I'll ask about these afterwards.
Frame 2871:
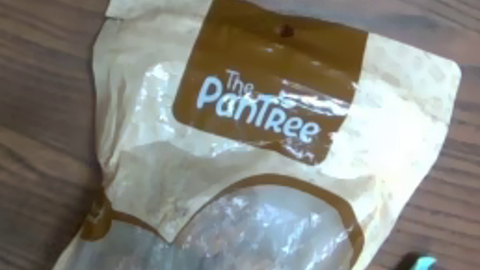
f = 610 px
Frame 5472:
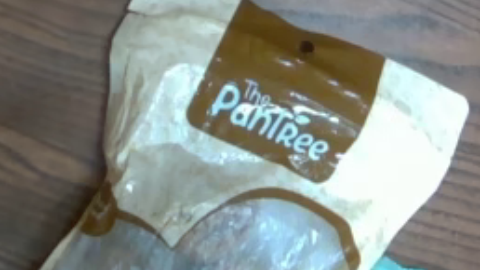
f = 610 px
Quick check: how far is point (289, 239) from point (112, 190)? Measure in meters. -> 0.076
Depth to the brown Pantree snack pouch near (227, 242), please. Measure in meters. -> 0.246
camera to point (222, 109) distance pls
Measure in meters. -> 0.249
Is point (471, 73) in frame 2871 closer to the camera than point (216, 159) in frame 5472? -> no
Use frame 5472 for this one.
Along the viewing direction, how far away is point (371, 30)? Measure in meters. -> 0.287
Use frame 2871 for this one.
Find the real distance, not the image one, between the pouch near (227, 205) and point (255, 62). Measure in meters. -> 0.060
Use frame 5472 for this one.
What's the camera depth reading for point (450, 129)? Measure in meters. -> 0.272
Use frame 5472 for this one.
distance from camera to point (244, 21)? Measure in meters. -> 0.259
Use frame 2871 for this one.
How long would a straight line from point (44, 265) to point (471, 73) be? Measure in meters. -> 0.220
